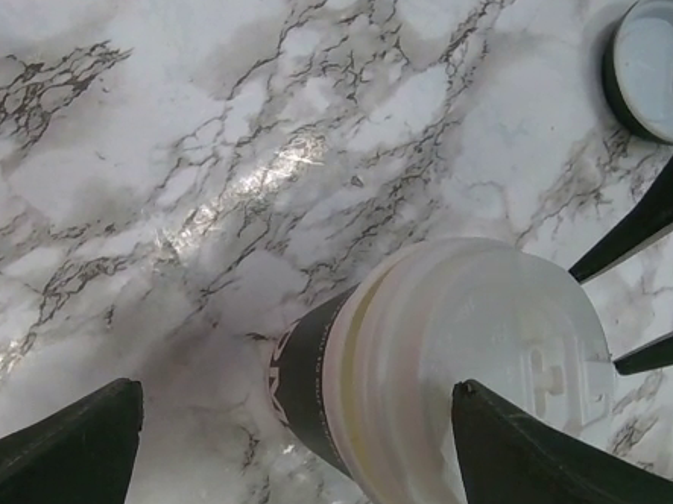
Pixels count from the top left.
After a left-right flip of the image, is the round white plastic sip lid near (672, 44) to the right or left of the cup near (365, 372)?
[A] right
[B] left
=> B
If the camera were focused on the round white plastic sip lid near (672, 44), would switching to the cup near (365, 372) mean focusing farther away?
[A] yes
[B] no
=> B
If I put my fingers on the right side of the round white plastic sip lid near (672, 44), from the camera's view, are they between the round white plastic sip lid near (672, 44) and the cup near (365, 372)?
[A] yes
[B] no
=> B
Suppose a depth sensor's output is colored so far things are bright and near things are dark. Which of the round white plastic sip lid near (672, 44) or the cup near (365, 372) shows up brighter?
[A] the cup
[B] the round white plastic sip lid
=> B
